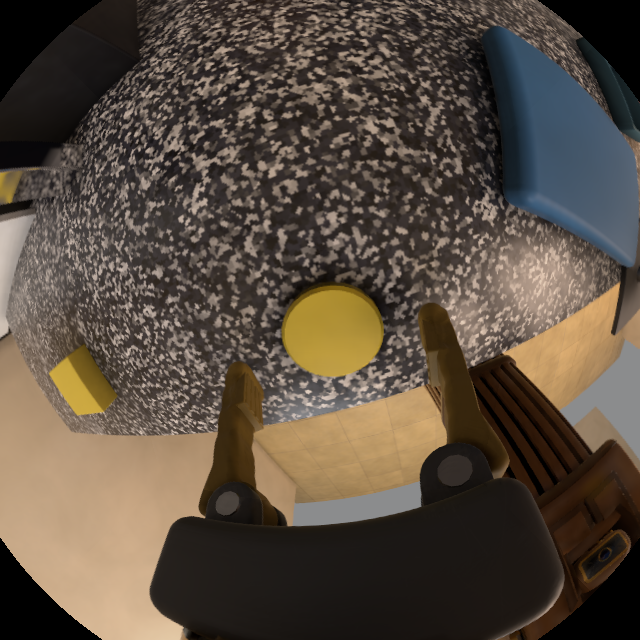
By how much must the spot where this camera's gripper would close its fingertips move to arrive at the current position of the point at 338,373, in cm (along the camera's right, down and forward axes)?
(0.3, 1.4, 0.9)

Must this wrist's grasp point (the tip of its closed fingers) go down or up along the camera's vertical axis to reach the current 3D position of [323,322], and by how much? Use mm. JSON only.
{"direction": "up", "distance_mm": 19}

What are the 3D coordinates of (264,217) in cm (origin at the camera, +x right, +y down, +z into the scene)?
(-3.0, -5.6, 11.6)

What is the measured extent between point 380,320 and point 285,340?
0.184 feet

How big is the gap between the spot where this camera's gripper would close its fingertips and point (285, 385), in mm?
50

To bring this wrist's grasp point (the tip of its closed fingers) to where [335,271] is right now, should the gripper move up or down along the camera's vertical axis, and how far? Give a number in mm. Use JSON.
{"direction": "up", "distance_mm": 47}

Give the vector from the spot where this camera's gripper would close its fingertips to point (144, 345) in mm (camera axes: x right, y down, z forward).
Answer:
(-152, 1, 18)

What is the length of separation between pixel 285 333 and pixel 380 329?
5.5cm

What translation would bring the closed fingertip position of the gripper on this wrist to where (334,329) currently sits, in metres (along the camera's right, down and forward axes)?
(0.000, -0.015, -0.003)

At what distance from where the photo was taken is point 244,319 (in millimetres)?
141

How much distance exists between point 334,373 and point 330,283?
0.056 meters

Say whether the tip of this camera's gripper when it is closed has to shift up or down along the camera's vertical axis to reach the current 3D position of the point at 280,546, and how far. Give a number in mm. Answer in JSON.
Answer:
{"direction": "down", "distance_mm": 23}

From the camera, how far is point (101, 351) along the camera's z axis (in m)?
0.158

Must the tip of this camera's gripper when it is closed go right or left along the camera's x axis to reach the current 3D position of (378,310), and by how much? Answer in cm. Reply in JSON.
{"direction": "right", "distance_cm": 2.7}

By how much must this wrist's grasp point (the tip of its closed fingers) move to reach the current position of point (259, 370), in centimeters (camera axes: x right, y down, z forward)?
(-5.1, 1.5, 2.2)

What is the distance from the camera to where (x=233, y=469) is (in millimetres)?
68

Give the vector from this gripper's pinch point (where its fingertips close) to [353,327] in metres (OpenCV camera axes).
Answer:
(0.010, -0.016, -0.004)

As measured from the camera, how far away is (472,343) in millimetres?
145

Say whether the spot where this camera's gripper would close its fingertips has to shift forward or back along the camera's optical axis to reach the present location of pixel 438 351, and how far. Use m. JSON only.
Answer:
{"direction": "back", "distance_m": 0.047}

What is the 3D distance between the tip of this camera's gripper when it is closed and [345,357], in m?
0.009
